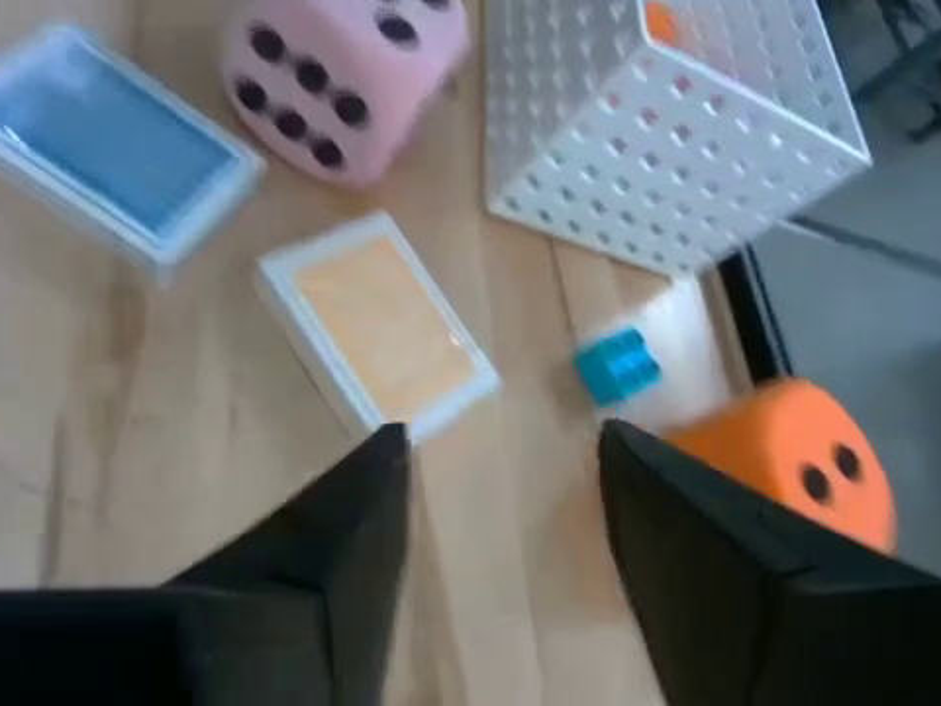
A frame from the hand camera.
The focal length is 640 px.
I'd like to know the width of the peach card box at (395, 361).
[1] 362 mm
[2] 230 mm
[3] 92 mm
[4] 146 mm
3
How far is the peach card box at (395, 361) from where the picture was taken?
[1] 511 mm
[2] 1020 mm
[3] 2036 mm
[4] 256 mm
4
